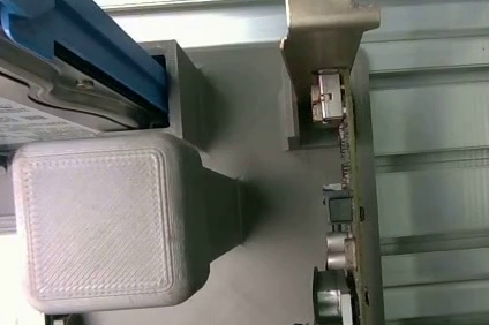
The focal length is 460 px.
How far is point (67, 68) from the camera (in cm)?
10.6
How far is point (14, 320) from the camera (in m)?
0.194
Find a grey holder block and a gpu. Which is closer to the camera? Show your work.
Grey holder block: pixel (102, 221), depth ≈ 7.1 cm
Gpu: pixel (351, 217), depth ≈ 13.7 cm
Depths: 7.1 < 13.7
Closer: grey holder block
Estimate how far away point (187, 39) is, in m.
0.216
